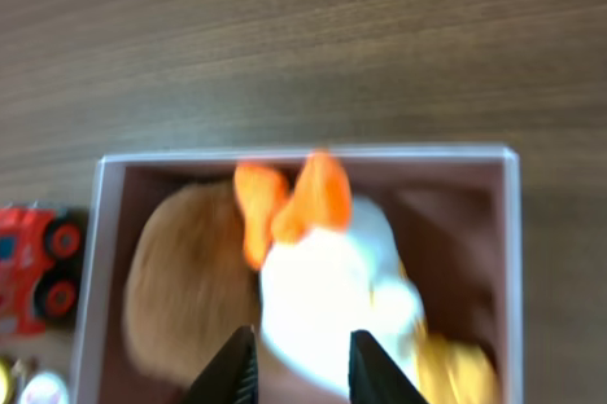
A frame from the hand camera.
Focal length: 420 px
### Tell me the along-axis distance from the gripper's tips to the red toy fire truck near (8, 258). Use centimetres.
16.2 centimetres

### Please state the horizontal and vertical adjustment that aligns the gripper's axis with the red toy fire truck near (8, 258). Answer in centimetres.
left: 20.4 centimetres, down: 8.6 centimetres

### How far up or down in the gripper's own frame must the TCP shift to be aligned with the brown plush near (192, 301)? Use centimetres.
down: 5.5 centimetres

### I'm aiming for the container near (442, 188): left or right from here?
right

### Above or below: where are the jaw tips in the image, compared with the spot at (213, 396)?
above

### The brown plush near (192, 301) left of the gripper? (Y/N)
Y

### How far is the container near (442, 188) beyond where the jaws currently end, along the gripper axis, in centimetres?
15.0 centimetres

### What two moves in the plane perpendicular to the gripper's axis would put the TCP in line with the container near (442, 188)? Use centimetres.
right: 7.5 centimetres, down: 2.8 centimetres

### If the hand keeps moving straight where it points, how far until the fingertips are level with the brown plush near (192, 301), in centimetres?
8.3 centimetres

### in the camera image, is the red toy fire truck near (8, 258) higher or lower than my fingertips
higher

